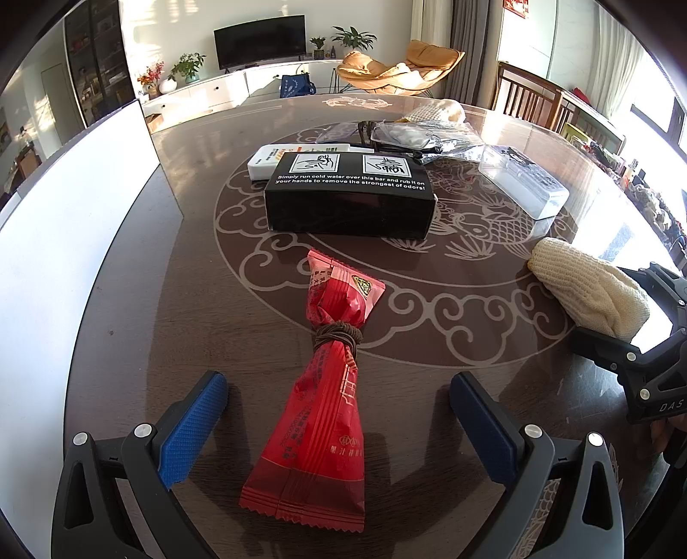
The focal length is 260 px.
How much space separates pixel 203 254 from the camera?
163mm

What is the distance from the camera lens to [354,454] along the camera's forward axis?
0.248 ft

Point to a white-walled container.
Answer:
(64, 240)

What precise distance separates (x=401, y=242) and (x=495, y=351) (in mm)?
89

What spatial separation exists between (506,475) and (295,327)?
0.11 m

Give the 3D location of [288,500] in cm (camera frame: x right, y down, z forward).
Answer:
(-1.6, 6.7, 6.8)

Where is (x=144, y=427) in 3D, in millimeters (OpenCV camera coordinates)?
(-65, 43, 64)

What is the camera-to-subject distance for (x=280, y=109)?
0.35m

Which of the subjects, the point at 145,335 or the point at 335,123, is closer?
the point at 145,335

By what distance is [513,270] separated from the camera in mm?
154

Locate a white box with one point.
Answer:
(275, 157)

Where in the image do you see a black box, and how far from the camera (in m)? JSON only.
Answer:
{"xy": [350, 195], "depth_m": 0.144}

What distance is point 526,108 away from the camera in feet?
4.33

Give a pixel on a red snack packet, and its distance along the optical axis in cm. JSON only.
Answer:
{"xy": [320, 399], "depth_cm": 8.2}

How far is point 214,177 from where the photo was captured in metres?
0.22

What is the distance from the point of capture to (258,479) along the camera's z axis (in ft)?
0.23

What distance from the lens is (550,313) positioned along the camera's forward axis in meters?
0.14

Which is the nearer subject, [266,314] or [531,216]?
[266,314]

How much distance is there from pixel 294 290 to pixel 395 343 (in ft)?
0.20

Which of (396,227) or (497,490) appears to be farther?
(396,227)
